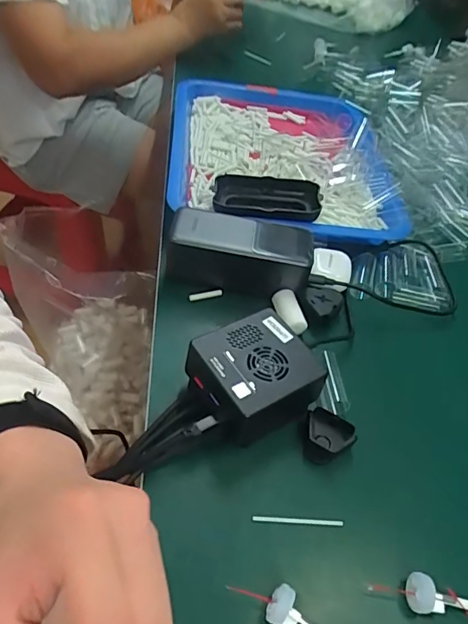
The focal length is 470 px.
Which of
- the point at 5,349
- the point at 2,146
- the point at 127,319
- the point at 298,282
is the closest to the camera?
the point at 5,349

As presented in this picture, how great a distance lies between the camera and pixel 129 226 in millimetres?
1485

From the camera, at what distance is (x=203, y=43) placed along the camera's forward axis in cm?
78.2

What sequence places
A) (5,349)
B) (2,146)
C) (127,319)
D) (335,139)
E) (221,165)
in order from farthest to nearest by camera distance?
(127,319) → (2,146) → (335,139) → (221,165) → (5,349)

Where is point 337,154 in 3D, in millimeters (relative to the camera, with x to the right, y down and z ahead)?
(131, -200, 605)

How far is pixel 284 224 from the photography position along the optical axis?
0.465 meters

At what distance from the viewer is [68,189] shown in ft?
3.058

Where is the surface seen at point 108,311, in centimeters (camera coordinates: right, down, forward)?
(-29.6, -0.1, 112.2)

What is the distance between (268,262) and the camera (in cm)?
41.7

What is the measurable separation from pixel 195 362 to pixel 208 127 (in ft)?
1.298

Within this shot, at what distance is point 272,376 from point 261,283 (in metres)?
0.125

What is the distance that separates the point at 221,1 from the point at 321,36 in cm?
27.9

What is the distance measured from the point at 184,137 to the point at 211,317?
0.272 m

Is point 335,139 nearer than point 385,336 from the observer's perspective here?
No

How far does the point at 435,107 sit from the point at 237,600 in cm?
78.6

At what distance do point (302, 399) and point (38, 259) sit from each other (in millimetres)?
608

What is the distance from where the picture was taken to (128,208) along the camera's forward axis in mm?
1441

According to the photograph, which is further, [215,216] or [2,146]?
[2,146]

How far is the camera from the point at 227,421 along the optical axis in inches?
13.29

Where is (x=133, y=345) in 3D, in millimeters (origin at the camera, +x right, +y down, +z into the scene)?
(-221, 74, 1044)

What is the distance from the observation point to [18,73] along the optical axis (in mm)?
785

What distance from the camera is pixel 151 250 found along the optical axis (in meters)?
1.493

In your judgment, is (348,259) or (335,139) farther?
(335,139)
